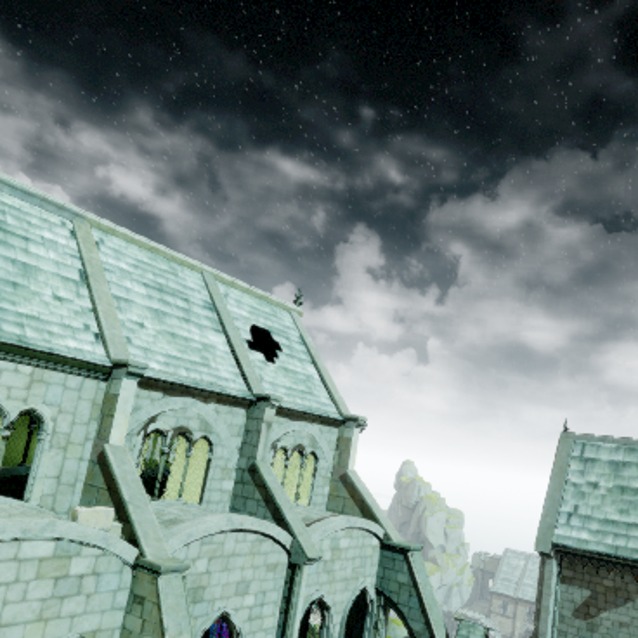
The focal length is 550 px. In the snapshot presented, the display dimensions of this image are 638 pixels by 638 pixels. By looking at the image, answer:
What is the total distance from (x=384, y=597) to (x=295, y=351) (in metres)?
12.3

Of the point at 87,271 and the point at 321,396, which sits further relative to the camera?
the point at 321,396

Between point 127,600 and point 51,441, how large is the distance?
5083 mm

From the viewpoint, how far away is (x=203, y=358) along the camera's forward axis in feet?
72.7

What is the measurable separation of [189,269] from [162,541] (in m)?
13.8

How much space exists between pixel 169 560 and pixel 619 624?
61.5 ft

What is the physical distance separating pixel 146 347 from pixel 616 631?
21.9 m

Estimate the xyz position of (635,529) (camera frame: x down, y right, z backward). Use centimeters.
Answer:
(914, 1368, -2145)

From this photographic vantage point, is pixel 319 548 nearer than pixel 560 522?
Yes

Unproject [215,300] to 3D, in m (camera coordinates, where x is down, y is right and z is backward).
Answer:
(-0.62, -4.29, -25.51)

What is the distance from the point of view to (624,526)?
71.4 feet

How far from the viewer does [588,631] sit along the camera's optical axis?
69.9 feet

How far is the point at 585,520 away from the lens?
900 inches

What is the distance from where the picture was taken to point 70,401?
17.3 m

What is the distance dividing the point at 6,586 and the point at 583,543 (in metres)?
21.0

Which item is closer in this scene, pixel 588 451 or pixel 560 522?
pixel 560 522

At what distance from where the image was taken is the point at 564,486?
24.4 m

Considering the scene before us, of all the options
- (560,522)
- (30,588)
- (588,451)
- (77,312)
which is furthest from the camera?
(588,451)

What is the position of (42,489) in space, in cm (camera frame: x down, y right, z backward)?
(492, -758, -1655)

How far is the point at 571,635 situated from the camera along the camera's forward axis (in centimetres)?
2169

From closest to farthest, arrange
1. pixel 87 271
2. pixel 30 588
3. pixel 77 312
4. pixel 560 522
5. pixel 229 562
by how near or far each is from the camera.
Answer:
pixel 30 588 → pixel 229 562 → pixel 77 312 → pixel 87 271 → pixel 560 522

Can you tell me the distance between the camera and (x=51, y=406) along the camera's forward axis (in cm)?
1686

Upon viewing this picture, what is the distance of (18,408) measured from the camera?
16250 millimetres
